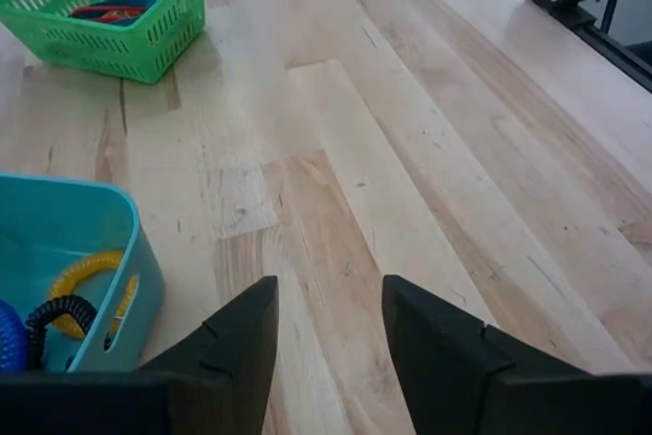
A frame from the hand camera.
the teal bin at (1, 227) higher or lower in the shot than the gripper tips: Higher
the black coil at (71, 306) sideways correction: Left by 118 mm
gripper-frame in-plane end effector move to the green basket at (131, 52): Left by 133 mm and up by 75 mm
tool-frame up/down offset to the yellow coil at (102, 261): Down by 39 mm
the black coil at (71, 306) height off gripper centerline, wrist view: Down by 46 mm
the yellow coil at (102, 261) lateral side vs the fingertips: Left
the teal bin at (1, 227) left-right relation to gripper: Left
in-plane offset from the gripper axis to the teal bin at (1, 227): Left by 181 mm and down by 24 mm
